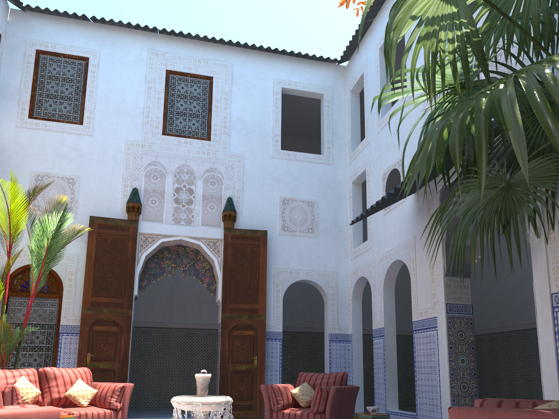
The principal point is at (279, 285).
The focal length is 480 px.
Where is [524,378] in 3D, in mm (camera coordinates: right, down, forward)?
(3985, 1517, 7765)

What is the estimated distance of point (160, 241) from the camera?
6129 mm

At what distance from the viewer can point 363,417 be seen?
13.1 feet

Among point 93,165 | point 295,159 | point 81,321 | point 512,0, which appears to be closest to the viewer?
point 512,0

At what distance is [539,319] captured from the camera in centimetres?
324

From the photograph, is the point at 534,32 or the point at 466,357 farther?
the point at 466,357

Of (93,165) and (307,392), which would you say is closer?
(307,392)

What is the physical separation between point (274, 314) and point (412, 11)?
4.39 metres

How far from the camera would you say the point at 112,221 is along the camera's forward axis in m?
5.92

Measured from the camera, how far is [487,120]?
1.74 m

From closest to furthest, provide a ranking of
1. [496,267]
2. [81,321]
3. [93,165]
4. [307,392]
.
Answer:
1. [307,392]
2. [81,321]
3. [93,165]
4. [496,267]

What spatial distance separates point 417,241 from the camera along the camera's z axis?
194 inches

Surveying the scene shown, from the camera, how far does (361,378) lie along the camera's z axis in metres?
6.37

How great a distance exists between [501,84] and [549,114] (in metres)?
0.31

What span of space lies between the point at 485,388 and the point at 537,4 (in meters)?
7.41

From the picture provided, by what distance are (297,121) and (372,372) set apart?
489 cm

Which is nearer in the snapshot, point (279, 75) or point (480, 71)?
point (480, 71)

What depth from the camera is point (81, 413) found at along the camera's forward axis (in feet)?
13.5

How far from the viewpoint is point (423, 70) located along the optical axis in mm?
2453

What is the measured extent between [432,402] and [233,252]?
3089mm

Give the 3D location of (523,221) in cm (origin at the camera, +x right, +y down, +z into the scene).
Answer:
(167, -43, 326)

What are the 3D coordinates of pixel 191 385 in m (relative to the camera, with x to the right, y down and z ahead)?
(-1.50, 1.70, 8.11)

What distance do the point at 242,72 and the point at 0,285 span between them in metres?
4.40
